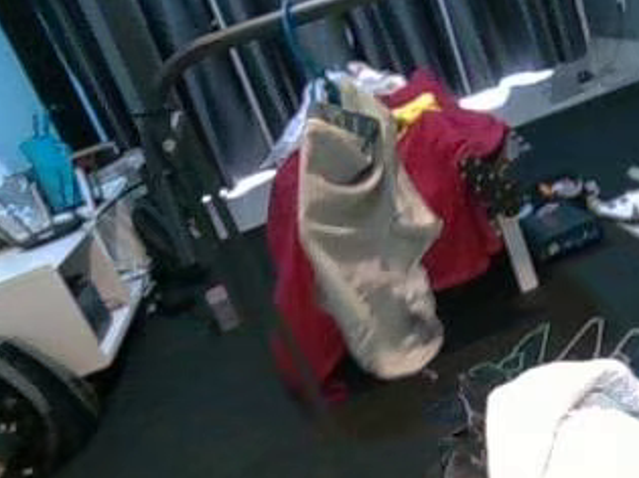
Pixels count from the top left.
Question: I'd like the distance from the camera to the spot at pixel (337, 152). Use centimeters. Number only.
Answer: 79.5

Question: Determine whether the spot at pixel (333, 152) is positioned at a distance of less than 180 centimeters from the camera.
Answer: yes

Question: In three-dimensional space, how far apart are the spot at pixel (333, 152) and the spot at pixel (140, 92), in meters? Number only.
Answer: 0.246

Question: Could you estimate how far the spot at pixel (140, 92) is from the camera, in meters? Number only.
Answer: 0.921

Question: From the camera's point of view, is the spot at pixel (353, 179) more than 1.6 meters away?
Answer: no

